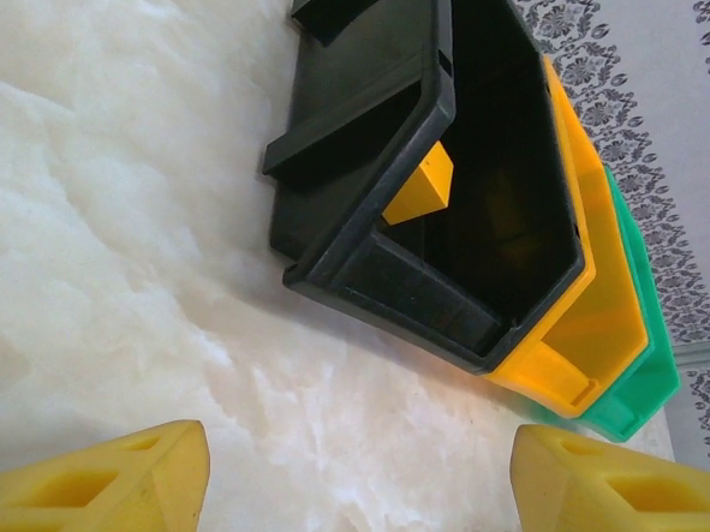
Q: distance between the spot at pixel (125, 131) and the spot at pixel (589, 7), in inches?

Straight line: 17.4 inches.

Which sits closer to the camera, the spot at pixel (589, 7) or the spot at pixel (216, 27), in this frame?

The spot at pixel (216, 27) is nearer the lens.

Quick one: depth of the spot at pixel (274, 43), in inches?

About 8.2 inches.

Guess how far the spot at pixel (125, 131) is from the lens. Measure in inches.

I'd say 5.5 inches.

Which one is closer to the lens, the spot at pixel (491, 495) or the spot at pixel (312, 425), in this image?

The spot at pixel (312, 425), I think.

Please tell me the depth of the spot at pixel (362, 64) as seen from the camera. Measure in inches.

Close to 6.8 inches.

